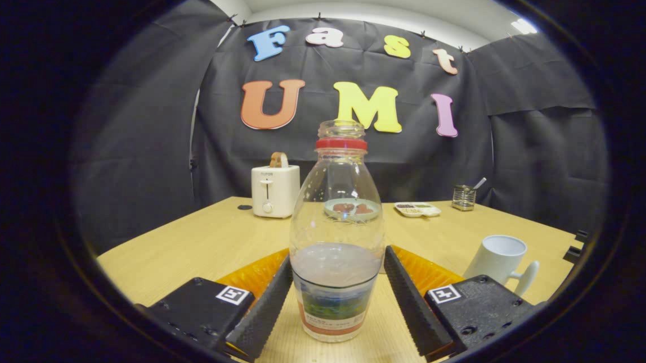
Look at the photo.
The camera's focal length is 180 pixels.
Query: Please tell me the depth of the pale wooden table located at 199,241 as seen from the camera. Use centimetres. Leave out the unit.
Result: 32.0
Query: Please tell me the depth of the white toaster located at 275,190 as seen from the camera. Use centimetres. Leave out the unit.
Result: 50.9
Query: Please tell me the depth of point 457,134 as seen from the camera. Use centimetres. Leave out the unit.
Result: 82.3
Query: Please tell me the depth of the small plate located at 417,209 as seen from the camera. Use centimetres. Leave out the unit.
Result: 57.8
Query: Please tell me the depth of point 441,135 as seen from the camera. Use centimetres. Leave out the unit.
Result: 81.8
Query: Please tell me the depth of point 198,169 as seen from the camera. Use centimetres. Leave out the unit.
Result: 78.0
